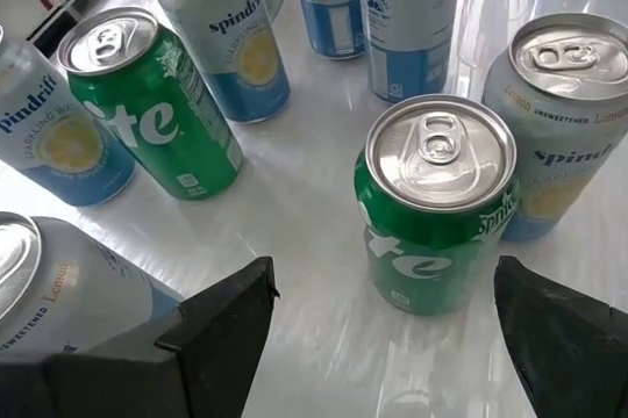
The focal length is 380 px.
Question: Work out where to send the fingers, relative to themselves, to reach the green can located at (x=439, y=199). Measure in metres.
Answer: Right: 0.020 m, up: 0.014 m and forward: 0.030 m.

